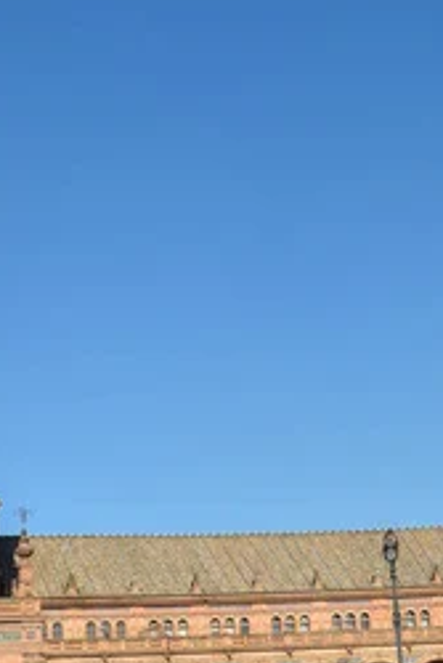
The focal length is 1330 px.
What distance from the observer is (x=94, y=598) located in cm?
7591

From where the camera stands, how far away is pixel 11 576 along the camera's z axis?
77879mm

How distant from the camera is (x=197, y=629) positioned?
3057 inches

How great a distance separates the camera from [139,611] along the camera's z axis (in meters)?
77.0

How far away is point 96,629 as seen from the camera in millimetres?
75730

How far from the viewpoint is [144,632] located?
3004 inches

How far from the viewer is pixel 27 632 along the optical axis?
64.3 meters
